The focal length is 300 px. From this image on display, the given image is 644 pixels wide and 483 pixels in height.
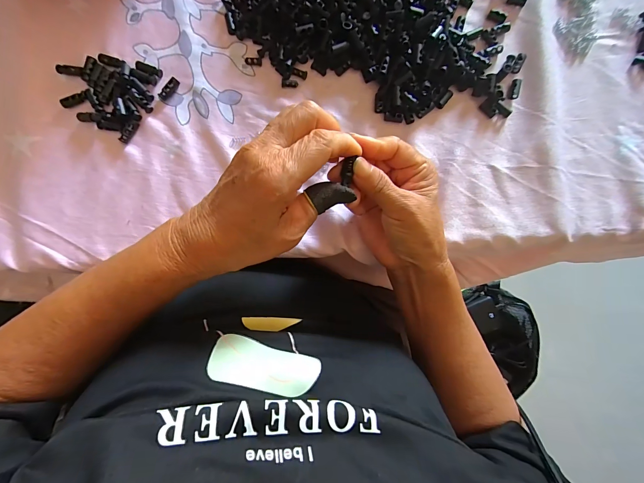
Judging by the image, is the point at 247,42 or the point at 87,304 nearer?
the point at 87,304

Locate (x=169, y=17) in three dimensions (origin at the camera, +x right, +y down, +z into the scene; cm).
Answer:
(-15.8, -23.1, 30.8)

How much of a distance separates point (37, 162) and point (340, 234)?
0.303 m

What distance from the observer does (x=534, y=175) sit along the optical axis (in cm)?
30.3

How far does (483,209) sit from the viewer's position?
30.2cm

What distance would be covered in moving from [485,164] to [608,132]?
5.25 inches

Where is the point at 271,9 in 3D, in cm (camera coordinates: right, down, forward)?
(-5.0, -22.8, 29.4)

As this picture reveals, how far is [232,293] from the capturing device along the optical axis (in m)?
0.274

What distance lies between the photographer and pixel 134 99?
0.295 metres

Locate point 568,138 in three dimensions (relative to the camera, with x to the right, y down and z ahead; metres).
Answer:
(0.254, -0.107, 0.307)

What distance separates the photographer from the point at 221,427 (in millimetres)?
169

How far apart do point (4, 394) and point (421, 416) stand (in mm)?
292

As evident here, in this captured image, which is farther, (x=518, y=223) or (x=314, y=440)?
(x=518, y=223)

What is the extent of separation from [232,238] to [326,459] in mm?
143

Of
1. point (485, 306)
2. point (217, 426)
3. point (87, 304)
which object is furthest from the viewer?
point (485, 306)

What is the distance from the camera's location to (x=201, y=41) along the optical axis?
308 millimetres

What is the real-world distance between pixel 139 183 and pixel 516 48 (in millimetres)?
409

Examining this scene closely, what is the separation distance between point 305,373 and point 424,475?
0.093 m

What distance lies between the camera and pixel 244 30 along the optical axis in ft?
0.989

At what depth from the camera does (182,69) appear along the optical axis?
30.5 cm

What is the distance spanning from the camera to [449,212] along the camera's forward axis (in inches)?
11.87

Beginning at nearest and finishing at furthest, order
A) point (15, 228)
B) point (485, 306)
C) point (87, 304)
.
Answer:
point (87, 304), point (15, 228), point (485, 306)

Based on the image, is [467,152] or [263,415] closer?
[263,415]
